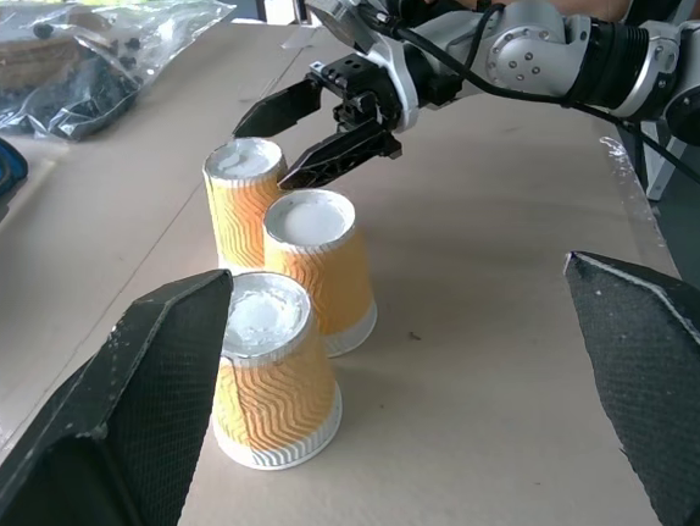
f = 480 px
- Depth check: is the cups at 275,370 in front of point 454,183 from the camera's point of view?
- yes
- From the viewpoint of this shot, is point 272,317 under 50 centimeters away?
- yes
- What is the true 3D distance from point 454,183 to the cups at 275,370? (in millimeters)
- It comes to 273 millimeters.
